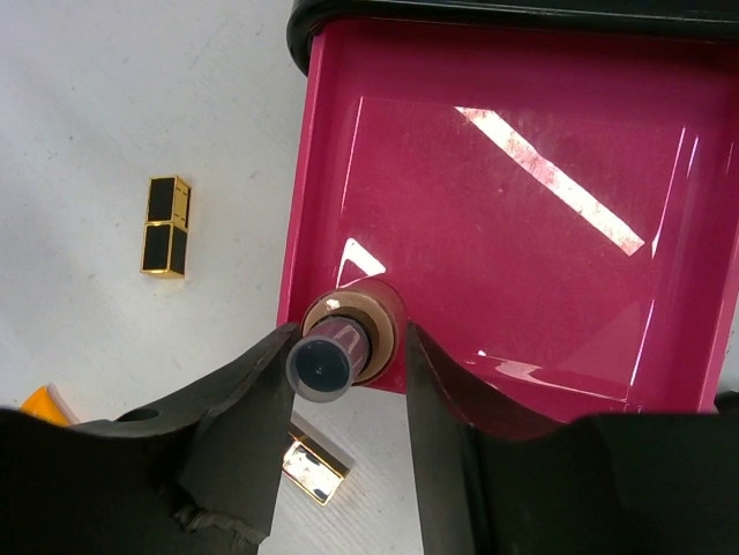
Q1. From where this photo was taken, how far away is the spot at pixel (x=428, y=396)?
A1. 4 inches

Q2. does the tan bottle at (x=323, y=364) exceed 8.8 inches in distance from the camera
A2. no

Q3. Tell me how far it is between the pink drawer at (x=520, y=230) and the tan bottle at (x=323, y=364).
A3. 5 inches

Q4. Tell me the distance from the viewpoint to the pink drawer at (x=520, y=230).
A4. 8 inches

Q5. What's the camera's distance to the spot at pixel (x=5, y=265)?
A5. 14 inches

